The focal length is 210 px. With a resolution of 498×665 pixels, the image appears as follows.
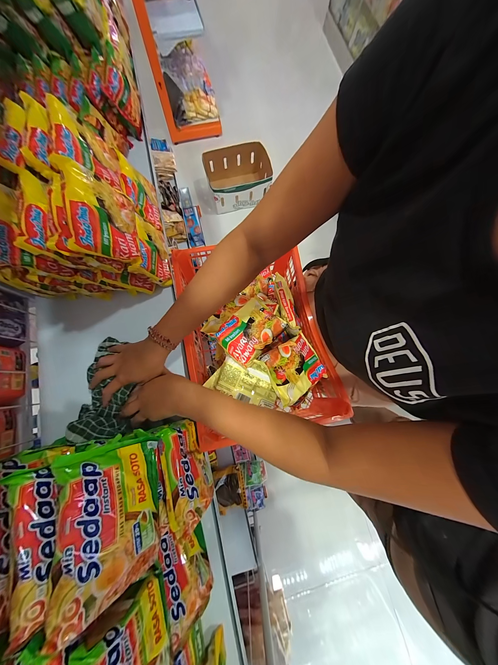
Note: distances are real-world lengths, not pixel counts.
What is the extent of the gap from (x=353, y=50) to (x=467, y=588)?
2811 mm

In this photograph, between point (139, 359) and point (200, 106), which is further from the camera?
point (200, 106)

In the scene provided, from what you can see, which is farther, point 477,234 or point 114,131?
point 114,131

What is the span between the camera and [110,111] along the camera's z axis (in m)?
0.47

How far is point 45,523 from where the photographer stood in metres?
0.20

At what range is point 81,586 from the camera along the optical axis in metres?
0.19

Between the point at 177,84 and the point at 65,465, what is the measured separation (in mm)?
2140

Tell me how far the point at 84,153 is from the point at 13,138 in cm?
9.3

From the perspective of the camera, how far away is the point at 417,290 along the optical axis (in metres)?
0.20

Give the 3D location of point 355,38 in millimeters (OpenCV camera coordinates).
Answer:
(768, -2120, 1520)

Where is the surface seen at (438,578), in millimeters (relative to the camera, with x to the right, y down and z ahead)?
(321, 416, 357)

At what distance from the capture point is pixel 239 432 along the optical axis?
285mm

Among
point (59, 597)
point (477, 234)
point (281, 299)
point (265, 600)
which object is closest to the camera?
point (477, 234)

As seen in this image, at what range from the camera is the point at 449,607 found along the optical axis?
0.38 meters

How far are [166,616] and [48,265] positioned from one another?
1.604ft

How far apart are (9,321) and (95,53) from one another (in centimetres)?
60.3

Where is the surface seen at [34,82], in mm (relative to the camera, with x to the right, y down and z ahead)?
(-457, -534, 449)

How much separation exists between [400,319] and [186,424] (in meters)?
0.33

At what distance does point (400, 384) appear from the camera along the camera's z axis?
0.697 feet

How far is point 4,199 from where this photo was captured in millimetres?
297

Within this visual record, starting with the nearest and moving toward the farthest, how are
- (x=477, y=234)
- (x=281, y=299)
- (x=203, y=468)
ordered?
(x=477, y=234) < (x=203, y=468) < (x=281, y=299)

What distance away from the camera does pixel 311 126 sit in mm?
1954

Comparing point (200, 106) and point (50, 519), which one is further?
point (200, 106)
